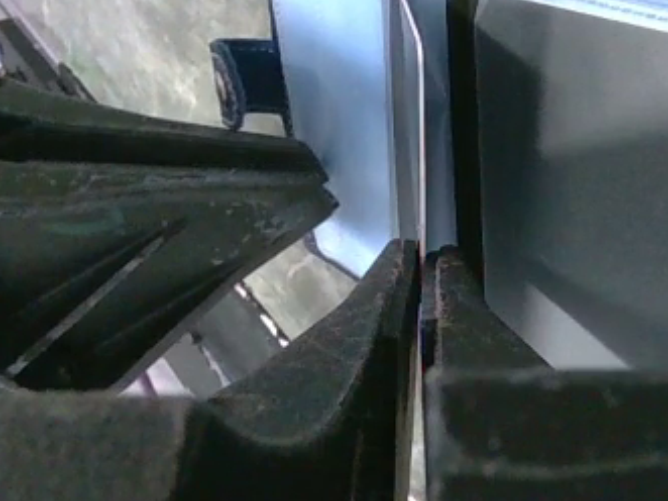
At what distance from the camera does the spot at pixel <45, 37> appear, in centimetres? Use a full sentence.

Relative to the camera, the spot at pixel <45, 37> sits at a depth of 43.8 cm.

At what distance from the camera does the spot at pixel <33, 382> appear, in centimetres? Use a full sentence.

Relative to the camera, the spot at pixel <33, 382> sits at a depth of 19.2 cm.

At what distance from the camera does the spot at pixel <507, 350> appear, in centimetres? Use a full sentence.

Relative to the camera, the spot at pixel <507, 350> sits at a depth of 9.1 cm.

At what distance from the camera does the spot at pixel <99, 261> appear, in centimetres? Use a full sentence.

Relative to the camera, the spot at pixel <99, 261> sits at a depth of 19.0 cm.

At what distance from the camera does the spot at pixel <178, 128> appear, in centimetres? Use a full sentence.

Relative to the camera, the spot at pixel <178, 128> sits at a depth of 19.9 cm.

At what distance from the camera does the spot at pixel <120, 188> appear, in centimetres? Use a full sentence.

Relative to the camera, the spot at pixel <120, 188> sits at a depth of 17.9 cm.

